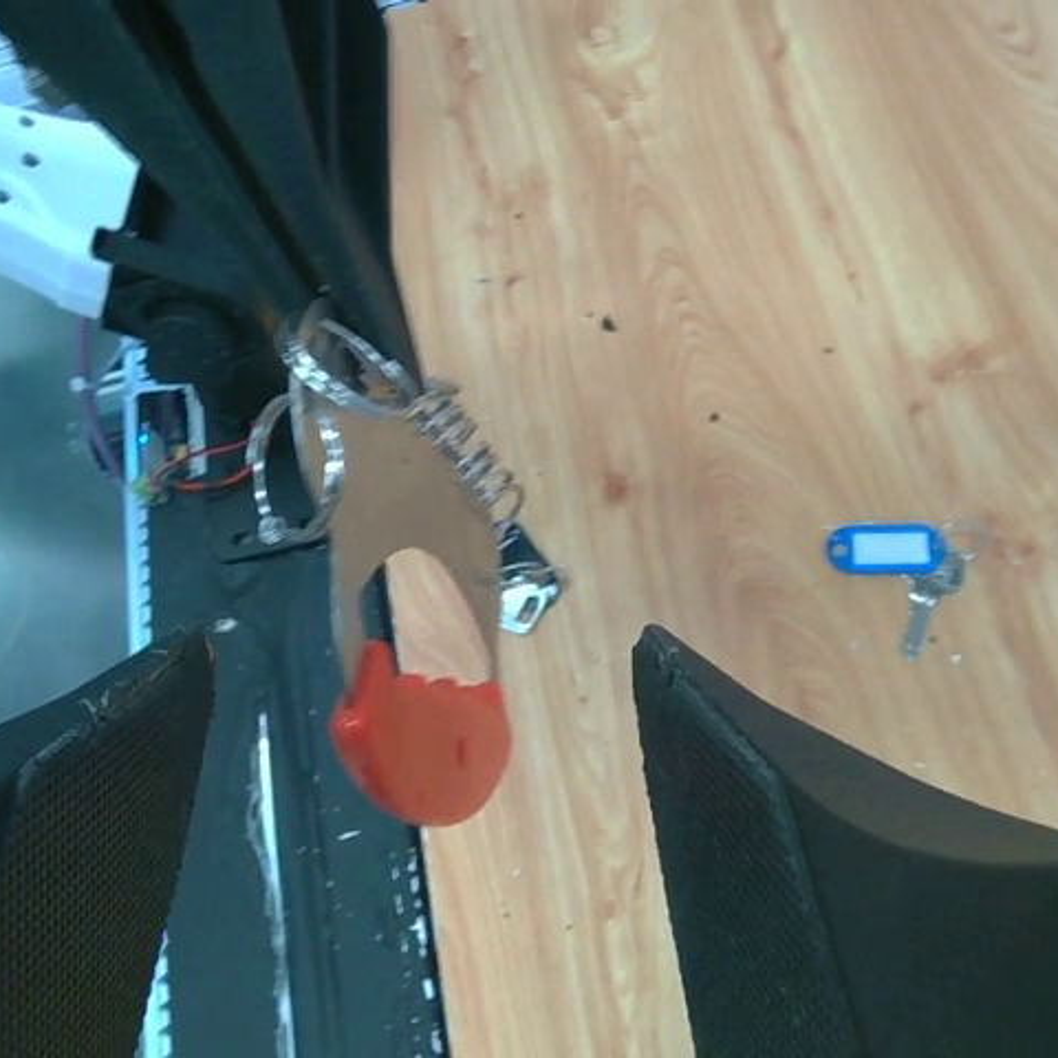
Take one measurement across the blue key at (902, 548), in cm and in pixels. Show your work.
Physical span ≈ 4.9 cm
Edge pixels: (827, 548), (946, 548)
Apparent span = 946 - 827 = 119 px
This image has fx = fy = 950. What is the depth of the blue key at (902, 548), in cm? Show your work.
Depth = focal length · physical span / apparent span = 950 · 4.9 / 119 = 39.1 cm
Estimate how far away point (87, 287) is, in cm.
37.7
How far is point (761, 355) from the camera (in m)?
0.46
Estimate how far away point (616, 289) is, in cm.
48.6
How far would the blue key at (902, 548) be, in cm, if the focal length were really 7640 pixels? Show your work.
Depth = focal length · physical span / apparent span = 7640 · 4.9 / 119 = 314.6 cm
